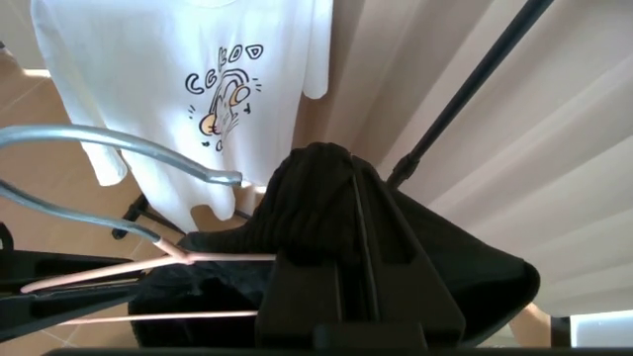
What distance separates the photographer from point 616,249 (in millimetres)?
930

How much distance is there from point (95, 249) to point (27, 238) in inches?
9.14

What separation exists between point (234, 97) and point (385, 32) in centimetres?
34.9

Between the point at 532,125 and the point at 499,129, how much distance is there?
0.223 feet

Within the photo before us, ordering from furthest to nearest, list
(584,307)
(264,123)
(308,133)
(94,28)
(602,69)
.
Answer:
1. (584,307)
2. (308,133)
3. (264,123)
4. (602,69)
5. (94,28)

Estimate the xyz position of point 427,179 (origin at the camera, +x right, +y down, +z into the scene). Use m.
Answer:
(0.370, 0.001, 1.034)

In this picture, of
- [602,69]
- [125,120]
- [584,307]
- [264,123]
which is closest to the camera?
[125,120]

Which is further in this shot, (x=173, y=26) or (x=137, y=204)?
(x=137, y=204)

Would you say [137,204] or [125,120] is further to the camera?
[137,204]

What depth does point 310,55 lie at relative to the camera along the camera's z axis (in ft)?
2.186

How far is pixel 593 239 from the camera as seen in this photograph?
0.932 metres

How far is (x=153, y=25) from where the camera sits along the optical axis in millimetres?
417

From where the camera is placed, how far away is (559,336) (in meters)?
1.301

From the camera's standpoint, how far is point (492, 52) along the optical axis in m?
0.356

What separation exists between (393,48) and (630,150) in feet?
1.796

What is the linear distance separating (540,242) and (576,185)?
325 mm

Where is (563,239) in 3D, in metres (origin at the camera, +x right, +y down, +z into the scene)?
(0.778, 0.189, 0.981)

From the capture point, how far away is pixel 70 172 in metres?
1.298

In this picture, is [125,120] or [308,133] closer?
[125,120]

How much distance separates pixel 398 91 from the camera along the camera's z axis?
794 millimetres

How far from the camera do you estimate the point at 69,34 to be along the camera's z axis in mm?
362

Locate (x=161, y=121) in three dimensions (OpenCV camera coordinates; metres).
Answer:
(-0.268, -0.102, 0.560)

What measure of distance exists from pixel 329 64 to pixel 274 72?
15.1 cm
